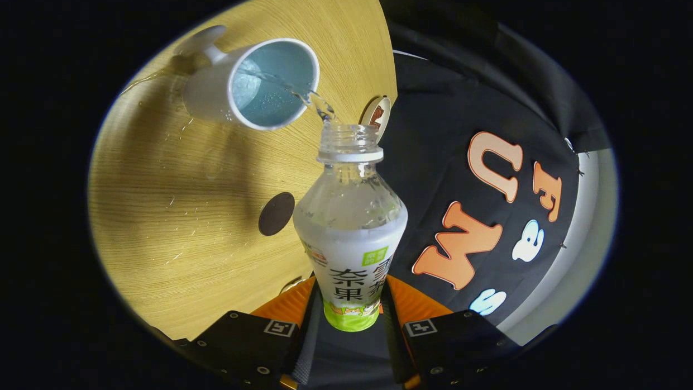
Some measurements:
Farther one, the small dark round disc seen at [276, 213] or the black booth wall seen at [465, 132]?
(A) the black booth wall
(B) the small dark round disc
A
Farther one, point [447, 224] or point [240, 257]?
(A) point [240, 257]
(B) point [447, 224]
B
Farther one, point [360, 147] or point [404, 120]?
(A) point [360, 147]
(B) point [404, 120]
B
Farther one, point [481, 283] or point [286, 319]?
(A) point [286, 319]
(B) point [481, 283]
B
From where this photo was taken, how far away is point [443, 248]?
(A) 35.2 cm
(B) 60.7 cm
B
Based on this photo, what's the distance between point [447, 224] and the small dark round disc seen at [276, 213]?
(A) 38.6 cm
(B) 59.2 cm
B
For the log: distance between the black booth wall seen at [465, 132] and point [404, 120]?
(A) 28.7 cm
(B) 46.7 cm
A
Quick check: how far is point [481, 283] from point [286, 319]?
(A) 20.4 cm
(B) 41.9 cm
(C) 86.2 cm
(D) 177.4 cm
C
